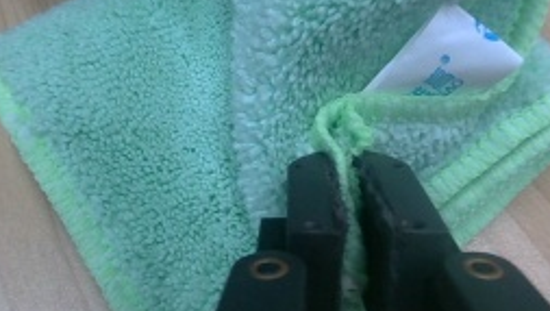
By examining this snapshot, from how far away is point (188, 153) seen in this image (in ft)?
0.348

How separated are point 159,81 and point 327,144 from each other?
4.5 centimetres

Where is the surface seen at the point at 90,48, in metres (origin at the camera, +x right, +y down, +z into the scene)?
(-0.046, -0.027, 0.123)

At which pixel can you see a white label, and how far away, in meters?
[442,61], 0.090 meters

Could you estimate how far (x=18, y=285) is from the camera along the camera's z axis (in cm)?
12.4

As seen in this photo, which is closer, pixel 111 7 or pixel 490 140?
pixel 490 140

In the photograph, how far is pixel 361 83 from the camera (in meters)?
0.098

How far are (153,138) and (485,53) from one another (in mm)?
73

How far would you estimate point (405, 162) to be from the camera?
0.315ft

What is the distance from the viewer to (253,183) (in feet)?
0.321

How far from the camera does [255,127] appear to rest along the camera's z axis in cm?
9.8

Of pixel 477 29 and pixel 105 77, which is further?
pixel 105 77

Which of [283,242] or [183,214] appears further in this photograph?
[183,214]

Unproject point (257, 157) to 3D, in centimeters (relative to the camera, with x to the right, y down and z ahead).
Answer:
(-0.3, 0.0, 9.8)

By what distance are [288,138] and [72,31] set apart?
0.226 ft

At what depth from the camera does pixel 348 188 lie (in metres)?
0.093

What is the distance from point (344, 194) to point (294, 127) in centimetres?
1.8

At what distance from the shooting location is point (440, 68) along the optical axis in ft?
0.297
